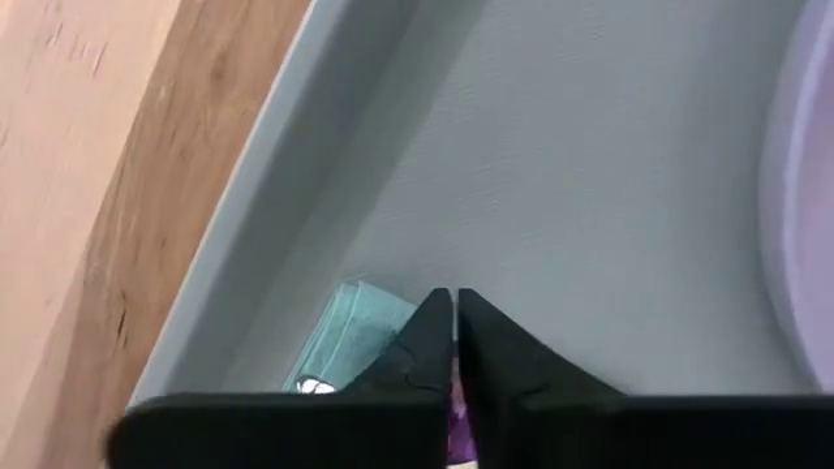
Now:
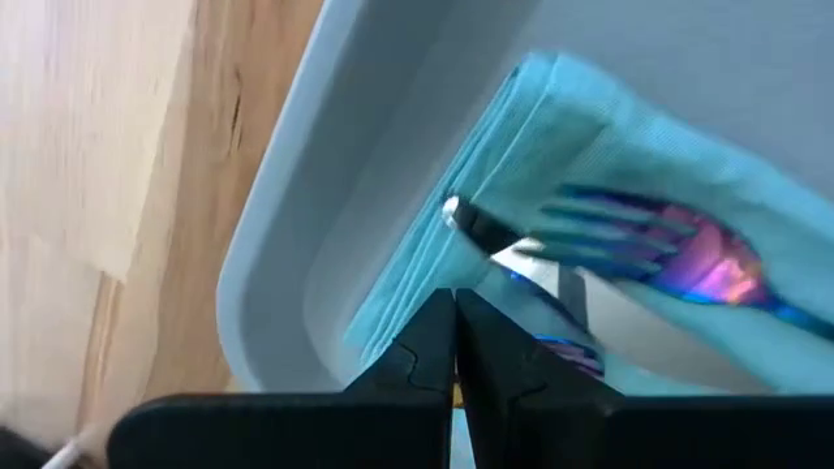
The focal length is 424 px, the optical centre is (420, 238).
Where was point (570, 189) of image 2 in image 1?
hidden
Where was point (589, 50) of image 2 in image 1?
[387, 275]
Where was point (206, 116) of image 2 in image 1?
[94, 325]
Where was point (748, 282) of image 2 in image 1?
hidden
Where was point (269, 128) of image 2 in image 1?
[151, 332]
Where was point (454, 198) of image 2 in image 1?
[301, 386]
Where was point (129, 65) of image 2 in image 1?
[22, 289]
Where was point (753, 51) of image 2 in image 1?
[490, 273]
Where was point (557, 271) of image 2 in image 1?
hidden
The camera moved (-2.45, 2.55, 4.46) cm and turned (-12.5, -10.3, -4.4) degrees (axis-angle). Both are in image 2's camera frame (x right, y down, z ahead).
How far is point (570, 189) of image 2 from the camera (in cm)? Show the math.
Same point in image 1: hidden, so can't triangulate
Depth by eye ≈ 10.2 cm
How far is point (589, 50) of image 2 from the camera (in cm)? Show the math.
Same point in image 1: (387, 275)
Lens distortion: small
Corrected for the turn = (387, 275) rotated by (12.5, 10.3, 4.4) degrees = (465, 182)
Disparity in y = 182 − 50 = 132 px
Pixels from centre = 182 − 238 = -56 px
Depth = (focal length × move down − pixels from centre × move ahead) ÷ disparity = (424 × 2.55 − (-56) × 4.46) ÷ 132 = (1081.2 − (-249.76)) ÷ 132 = 1330.96 ÷ 132 = 10.1 cm
